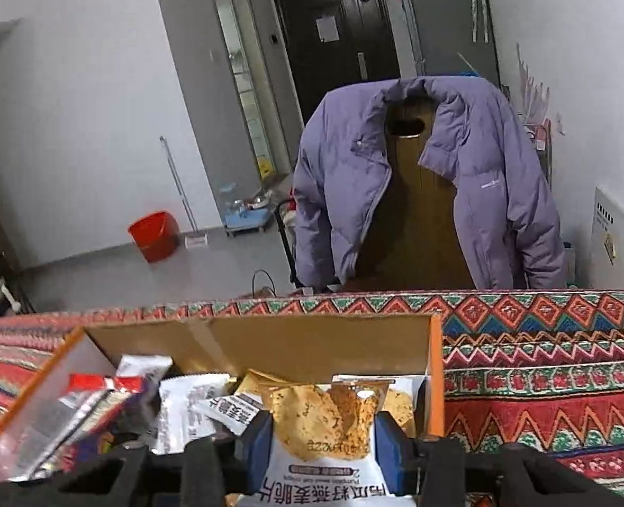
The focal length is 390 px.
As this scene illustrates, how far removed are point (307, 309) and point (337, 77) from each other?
4.250 m

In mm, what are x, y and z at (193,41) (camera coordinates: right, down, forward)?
(-839, -1563, 2453)

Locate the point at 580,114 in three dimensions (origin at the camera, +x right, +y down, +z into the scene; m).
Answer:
(0.867, -0.513, 1.033)

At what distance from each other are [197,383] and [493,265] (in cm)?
75.1

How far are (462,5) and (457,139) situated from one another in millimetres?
1960

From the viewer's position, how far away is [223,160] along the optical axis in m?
2.818

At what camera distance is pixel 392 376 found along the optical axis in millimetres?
251

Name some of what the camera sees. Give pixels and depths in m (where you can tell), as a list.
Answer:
- white-and-gold crisp packet [323, 449]
- patterned red cloth [588, 396]: 0.217 m
- purple jacket [481, 210]: 0.807 m

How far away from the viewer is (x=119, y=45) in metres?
2.215

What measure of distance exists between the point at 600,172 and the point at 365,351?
1.119 meters

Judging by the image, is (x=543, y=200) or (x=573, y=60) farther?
(x=573, y=60)

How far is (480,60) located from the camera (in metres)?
2.196

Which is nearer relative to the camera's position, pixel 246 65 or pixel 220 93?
pixel 220 93

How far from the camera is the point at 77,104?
8.173 ft

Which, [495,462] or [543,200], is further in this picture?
[543,200]

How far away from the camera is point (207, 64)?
2.644 m

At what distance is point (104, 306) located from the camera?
2.357 m

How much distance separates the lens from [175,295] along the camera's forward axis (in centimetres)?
221.8
